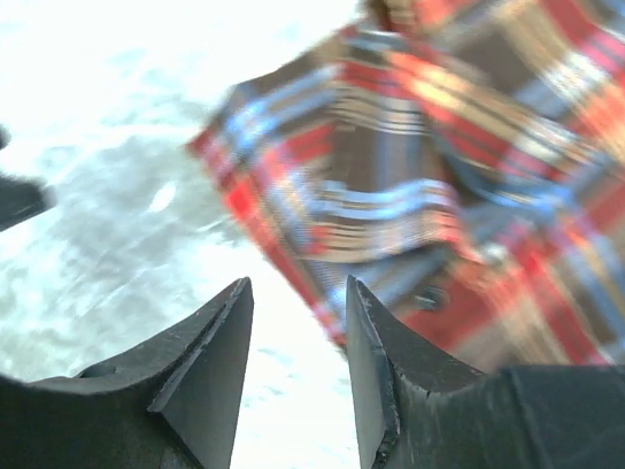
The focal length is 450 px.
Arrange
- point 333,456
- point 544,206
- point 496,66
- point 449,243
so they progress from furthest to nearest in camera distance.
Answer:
point 333,456 > point 496,66 > point 544,206 > point 449,243

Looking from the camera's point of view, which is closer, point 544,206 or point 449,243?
point 449,243

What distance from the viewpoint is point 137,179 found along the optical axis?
0.339 m

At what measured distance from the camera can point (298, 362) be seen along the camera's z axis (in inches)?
12.37

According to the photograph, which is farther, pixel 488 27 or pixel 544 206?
pixel 488 27

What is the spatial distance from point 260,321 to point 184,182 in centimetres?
11.5

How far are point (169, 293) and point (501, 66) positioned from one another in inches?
10.62

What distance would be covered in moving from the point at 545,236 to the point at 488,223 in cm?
2.8

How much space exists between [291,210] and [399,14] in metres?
0.121

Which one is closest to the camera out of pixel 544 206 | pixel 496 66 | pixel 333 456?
pixel 544 206

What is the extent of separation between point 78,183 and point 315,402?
245mm

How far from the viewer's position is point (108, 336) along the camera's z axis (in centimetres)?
34.7

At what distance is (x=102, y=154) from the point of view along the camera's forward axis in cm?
34.5

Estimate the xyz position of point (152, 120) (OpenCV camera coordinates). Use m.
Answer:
(-0.119, -0.085, 0.335)

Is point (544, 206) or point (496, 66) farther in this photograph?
point (496, 66)

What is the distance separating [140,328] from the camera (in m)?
0.340

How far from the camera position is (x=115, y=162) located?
1.123 feet

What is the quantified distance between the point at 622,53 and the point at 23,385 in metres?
0.303

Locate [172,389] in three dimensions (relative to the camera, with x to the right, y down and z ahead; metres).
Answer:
(-0.021, 0.024, 0.069)

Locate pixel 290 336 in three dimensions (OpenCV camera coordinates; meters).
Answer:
(-0.016, 0.071, 0.315)

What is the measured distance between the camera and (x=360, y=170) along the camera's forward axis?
25.0 centimetres

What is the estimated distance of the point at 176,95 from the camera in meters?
0.330

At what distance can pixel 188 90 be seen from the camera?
32.8cm
